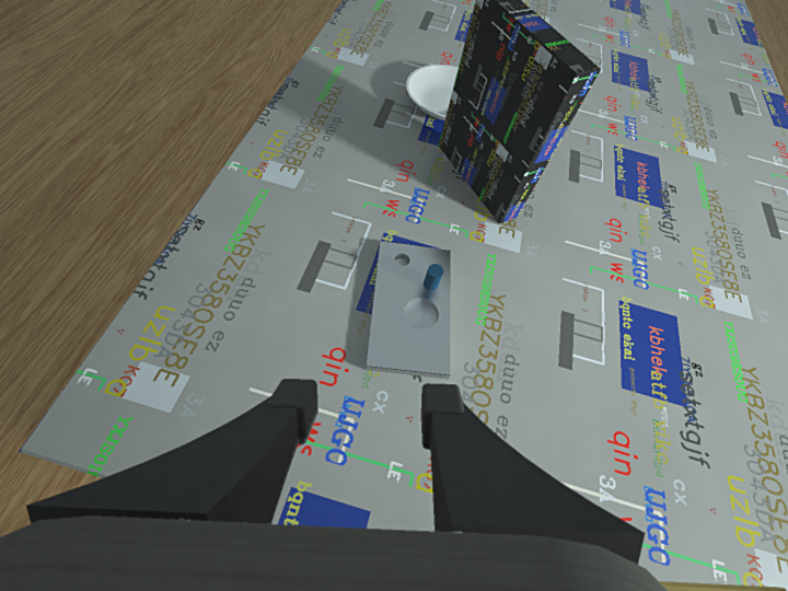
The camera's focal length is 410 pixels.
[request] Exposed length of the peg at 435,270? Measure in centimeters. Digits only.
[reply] 2.1
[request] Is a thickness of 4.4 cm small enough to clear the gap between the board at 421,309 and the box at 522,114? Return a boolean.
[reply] true
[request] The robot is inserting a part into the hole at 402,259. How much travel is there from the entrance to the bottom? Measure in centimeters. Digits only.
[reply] 0.7
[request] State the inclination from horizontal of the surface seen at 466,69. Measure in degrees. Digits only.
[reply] 90
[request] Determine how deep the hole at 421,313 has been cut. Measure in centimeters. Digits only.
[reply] 0.6
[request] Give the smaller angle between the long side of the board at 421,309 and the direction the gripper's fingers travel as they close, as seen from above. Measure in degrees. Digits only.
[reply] 88
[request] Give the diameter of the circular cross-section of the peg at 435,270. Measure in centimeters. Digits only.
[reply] 1.3
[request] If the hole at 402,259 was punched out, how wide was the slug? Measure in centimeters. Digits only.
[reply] 1.4
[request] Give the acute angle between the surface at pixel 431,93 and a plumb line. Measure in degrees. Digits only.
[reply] 88
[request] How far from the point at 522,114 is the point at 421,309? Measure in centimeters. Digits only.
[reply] 17.7
